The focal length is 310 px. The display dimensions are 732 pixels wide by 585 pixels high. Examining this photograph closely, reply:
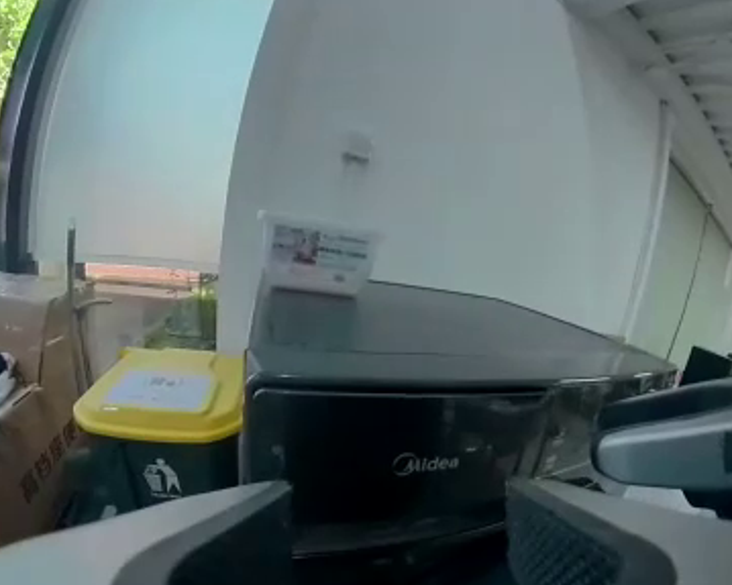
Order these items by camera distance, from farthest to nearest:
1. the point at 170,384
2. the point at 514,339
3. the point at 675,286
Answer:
the point at 675,286 → the point at 170,384 → the point at 514,339

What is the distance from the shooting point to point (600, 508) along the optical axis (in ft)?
0.190

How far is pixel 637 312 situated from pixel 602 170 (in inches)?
40.86

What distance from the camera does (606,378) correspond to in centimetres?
22.4

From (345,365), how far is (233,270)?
2.795 ft

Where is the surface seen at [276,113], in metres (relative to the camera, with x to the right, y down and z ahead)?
(-0.275, -0.545, 0.874)

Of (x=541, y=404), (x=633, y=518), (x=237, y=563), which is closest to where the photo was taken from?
(x=633, y=518)

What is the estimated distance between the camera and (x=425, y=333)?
0.910ft

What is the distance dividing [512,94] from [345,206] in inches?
33.64

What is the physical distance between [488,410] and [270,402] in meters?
0.133

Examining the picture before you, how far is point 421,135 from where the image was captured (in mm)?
1023

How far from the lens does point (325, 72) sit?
0.890 meters

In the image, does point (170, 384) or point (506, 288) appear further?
point (506, 288)

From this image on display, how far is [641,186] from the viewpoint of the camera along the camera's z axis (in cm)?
148.2

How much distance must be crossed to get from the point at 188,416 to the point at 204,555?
22.93 inches

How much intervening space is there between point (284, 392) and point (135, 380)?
0.674 m

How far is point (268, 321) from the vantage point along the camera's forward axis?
249 millimetres

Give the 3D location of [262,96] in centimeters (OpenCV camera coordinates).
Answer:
(-31.6, -59.1, 85.0)

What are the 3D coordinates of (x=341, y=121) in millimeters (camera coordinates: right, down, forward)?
(-84, -549, 940)

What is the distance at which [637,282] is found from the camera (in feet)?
5.309

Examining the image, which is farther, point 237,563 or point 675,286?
point 675,286

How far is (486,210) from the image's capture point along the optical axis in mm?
1153

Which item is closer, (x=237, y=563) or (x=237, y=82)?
(x=237, y=563)
